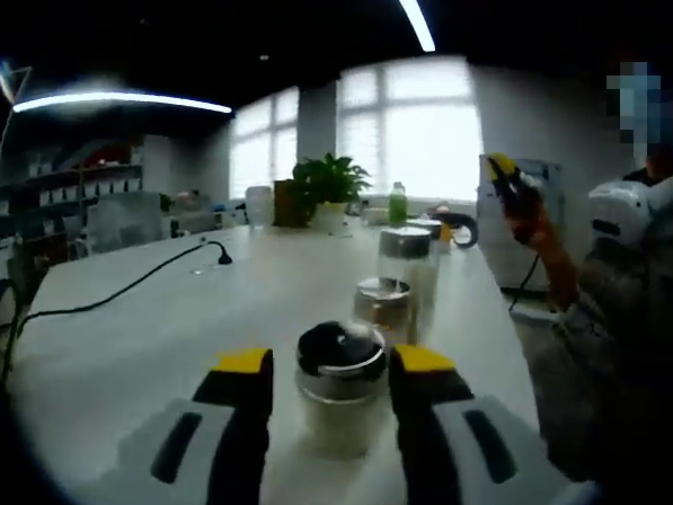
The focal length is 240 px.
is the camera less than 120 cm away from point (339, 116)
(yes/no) no
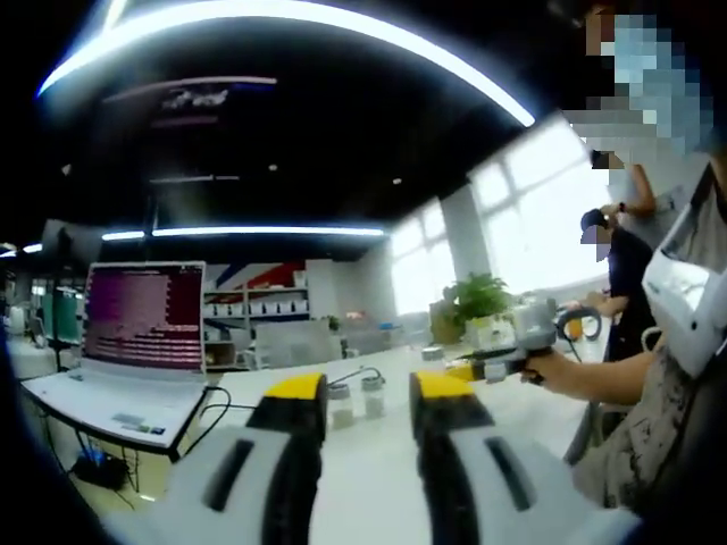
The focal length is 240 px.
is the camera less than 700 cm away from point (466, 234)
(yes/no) yes
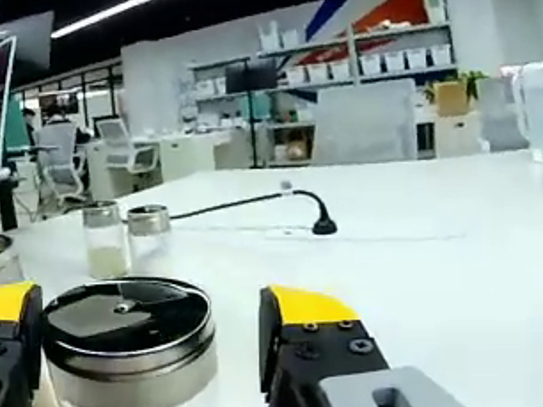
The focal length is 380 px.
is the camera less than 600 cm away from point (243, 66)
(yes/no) yes
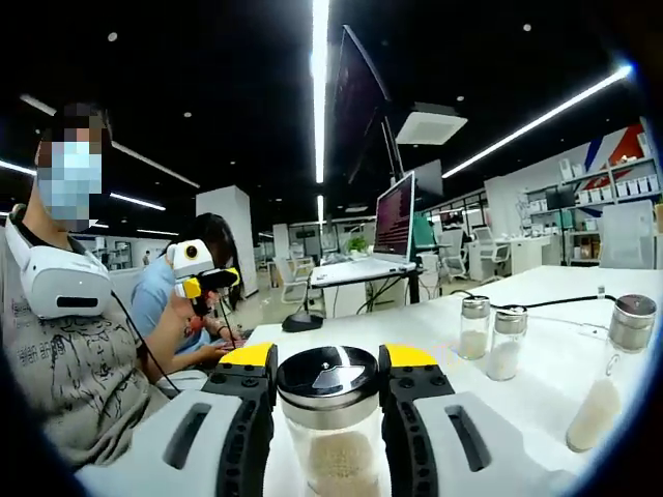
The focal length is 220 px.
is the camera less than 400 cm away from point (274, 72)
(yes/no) yes
